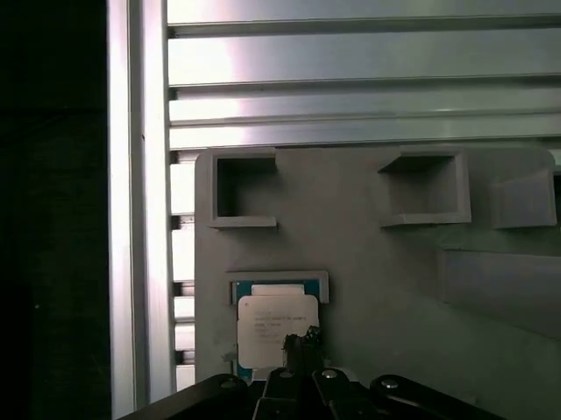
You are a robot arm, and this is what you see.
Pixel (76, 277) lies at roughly 1030 mm from the camera.
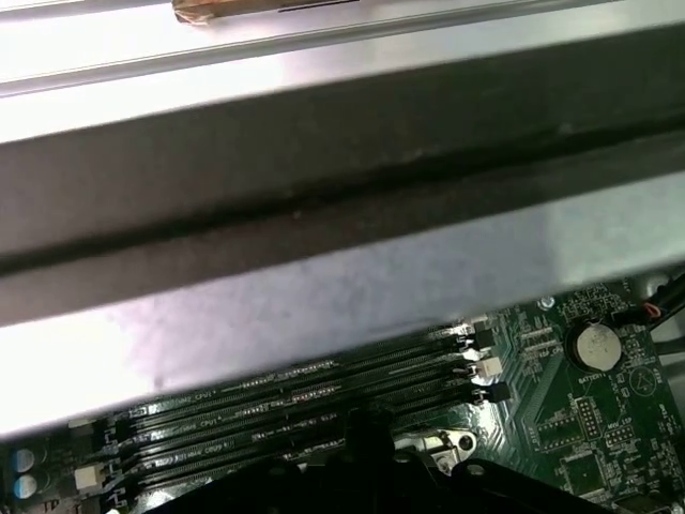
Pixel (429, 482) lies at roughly 86 mm from the camera.
